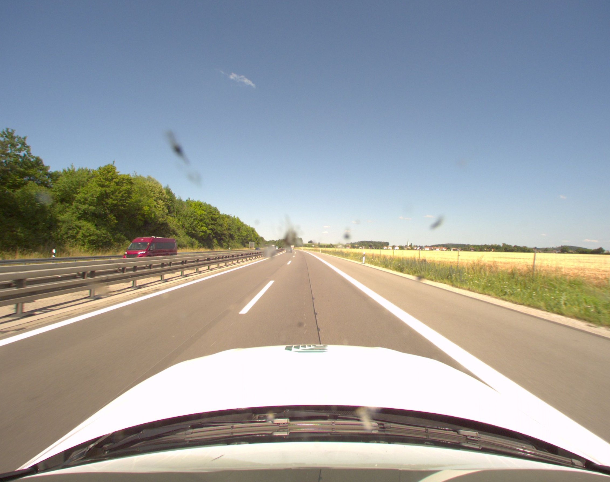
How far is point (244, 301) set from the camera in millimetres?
7340

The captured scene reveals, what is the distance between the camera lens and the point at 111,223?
33.6 metres

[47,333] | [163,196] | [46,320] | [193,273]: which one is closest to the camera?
[47,333]

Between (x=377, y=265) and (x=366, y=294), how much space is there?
13370mm

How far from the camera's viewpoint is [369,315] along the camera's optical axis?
5.75 m

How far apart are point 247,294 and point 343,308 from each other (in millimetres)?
3578

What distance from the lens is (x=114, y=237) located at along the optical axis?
3386 centimetres

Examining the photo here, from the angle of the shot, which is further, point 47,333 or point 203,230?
point 203,230

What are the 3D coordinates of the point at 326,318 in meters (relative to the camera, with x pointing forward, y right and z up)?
(5.44, 0.45, -1.60)

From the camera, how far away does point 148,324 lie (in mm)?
5231

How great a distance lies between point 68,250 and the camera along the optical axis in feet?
89.0

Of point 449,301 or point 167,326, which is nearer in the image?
point 167,326

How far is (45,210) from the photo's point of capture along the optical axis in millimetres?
25319

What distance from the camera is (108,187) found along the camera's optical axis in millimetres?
32424

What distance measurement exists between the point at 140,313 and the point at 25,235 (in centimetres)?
2636

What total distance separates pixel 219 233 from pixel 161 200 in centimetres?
2416

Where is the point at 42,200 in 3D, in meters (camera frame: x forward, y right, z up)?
(25.13, -25.31, 3.88)

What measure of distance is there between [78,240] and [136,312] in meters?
30.1

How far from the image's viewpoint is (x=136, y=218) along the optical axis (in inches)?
1660

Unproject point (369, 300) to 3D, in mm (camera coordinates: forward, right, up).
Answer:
(7264, 1799, -1650)

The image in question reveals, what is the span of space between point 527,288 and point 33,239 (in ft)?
116

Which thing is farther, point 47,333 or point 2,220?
point 2,220

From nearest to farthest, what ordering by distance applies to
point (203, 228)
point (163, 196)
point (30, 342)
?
point (30, 342), point (163, 196), point (203, 228)
